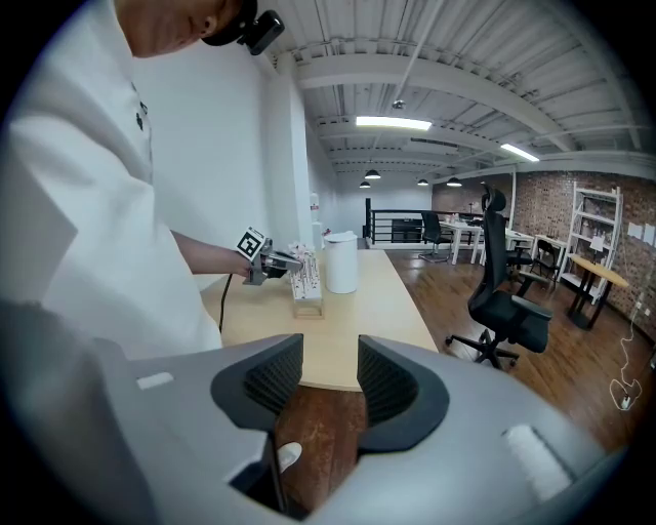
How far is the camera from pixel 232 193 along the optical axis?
0.896 meters

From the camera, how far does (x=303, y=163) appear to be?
1636 mm

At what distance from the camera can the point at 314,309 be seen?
1.663 feet

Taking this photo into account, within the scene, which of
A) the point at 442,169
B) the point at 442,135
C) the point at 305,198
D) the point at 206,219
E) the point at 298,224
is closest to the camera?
the point at 206,219

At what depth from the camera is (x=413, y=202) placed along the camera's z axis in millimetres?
5283

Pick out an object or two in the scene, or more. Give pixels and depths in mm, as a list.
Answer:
- card [305,273]: 464 mm

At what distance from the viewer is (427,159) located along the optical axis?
4.035 meters

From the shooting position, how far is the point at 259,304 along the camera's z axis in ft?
1.883

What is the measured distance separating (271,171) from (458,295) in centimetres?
263.8

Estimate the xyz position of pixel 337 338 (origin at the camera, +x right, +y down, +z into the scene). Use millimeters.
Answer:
(20, 222, 407)

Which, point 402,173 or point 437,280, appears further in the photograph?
point 402,173

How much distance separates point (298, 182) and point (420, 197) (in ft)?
18.030

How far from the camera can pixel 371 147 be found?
4.285m

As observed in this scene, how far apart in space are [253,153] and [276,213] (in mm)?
597

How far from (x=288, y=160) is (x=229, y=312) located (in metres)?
1.390

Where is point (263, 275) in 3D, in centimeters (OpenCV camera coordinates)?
(-19.4, 4.6, 43.0)

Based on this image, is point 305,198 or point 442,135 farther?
point 442,135

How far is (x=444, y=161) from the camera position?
387.7cm
